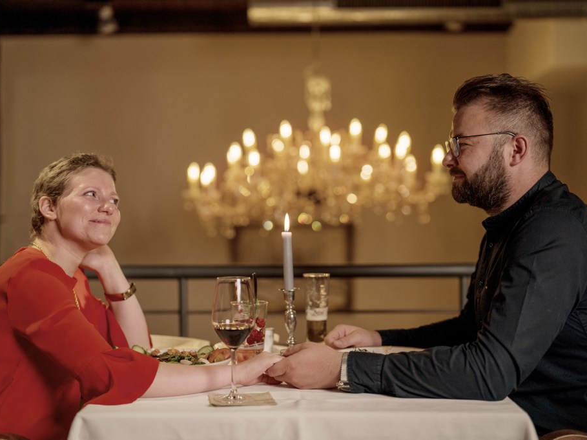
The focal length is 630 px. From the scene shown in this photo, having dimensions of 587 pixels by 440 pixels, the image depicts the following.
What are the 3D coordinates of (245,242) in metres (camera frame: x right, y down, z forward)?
(-0.50, 0.23, 6.47)

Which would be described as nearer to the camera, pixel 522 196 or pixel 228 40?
pixel 522 196

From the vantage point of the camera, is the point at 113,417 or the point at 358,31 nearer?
the point at 113,417

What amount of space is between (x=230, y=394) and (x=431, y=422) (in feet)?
1.33

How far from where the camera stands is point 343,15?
482 centimetres

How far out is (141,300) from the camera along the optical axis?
6.63 meters

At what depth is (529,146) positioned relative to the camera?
1584 mm

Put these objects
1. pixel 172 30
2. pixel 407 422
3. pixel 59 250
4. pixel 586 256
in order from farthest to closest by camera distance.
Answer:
pixel 172 30, pixel 59 250, pixel 586 256, pixel 407 422

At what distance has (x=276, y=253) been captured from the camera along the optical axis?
21.2 ft

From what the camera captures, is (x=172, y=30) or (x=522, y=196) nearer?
(x=522, y=196)

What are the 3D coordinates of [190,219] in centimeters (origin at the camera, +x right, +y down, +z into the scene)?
(-108, -1, 657)

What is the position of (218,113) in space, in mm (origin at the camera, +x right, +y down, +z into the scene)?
(-774, -1103, 6505)

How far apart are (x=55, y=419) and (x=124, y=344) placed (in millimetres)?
463

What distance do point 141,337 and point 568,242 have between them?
1337mm

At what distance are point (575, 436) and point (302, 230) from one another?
17.2 feet

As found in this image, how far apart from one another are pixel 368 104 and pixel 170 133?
2.06 metres

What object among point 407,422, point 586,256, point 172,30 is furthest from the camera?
point 172,30

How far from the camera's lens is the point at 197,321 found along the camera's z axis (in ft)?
21.3

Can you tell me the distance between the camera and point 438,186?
17.7ft

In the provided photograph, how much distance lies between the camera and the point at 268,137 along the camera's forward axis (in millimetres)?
6410

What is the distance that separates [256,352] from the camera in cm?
162

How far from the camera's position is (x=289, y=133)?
5.11 m

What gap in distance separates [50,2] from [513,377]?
5.84 metres
